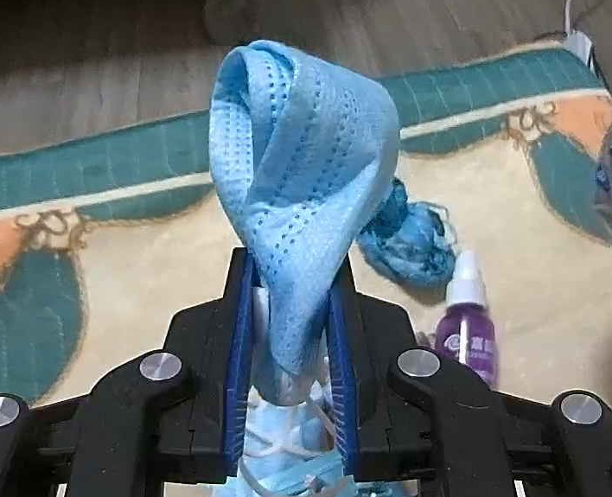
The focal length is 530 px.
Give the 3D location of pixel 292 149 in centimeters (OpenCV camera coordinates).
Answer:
(-0.3, -1.9, 10.1)

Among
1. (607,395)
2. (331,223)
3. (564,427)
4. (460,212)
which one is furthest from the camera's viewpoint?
(460,212)

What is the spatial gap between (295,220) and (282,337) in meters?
0.024

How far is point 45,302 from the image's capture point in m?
0.290

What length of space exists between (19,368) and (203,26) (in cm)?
61.2

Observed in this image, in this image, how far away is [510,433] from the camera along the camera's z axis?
0.072m

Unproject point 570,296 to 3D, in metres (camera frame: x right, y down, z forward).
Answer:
(0.158, 0.036, 0.295)

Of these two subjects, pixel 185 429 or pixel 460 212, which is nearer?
pixel 185 429

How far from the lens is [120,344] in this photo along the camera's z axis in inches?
11.21

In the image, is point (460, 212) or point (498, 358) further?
point (460, 212)

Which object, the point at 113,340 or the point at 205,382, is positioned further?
the point at 113,340

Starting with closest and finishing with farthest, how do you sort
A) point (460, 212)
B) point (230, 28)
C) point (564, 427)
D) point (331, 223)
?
point (564, 427) < point (331, 223) < point (460, 212) < point (230, 28)

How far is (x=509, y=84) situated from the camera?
353mm

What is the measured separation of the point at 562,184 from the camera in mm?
327

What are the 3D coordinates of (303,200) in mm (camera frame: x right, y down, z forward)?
(0, -10, 107)

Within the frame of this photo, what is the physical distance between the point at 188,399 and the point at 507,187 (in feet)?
0.975

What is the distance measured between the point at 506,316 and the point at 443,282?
0.045 meters

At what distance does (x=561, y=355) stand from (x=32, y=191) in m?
0.339

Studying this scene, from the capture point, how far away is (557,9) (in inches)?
30.26

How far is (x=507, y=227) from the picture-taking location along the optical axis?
1.039 ft

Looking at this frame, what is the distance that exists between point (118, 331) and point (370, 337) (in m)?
0.233

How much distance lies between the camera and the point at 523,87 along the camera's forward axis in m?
0.354

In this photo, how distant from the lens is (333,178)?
0.348 ft
